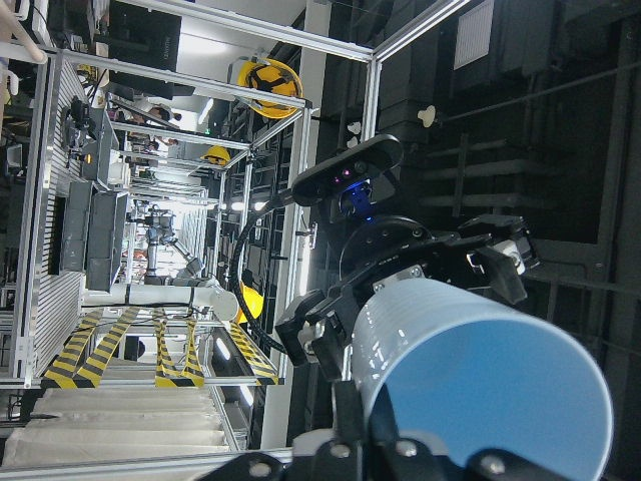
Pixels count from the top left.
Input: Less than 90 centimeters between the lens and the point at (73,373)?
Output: nope
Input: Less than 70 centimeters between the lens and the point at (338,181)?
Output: yep
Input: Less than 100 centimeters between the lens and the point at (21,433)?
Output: nope
